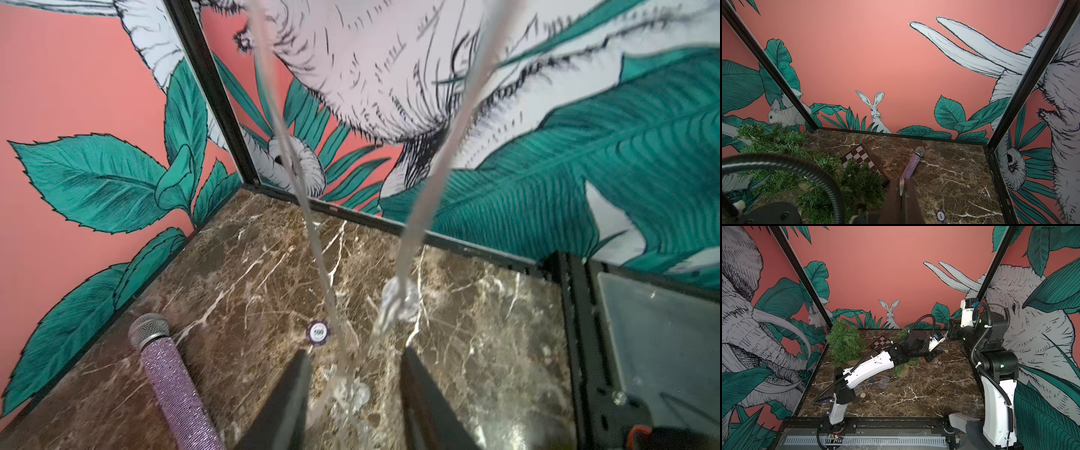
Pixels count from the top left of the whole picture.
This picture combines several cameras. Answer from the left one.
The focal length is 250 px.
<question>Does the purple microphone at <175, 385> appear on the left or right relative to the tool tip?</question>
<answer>left</answer>
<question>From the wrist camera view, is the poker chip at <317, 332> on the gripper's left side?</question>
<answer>Yes.</answer>
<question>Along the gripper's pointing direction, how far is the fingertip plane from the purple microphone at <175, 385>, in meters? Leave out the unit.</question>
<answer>0.147</answer>
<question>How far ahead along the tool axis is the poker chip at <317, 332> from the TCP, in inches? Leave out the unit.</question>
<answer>8.9</answer>
